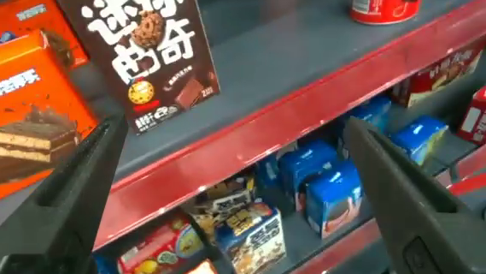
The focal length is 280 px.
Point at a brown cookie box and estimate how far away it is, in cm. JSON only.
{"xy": [149, 52], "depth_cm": 22.0}
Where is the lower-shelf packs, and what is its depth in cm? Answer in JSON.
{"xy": [317, 184], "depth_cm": 51.0}
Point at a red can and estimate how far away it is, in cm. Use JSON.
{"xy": [383, 0], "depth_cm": 29.1}
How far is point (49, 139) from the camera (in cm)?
22.9
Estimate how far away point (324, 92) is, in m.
0.264
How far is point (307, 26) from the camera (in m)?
0.343
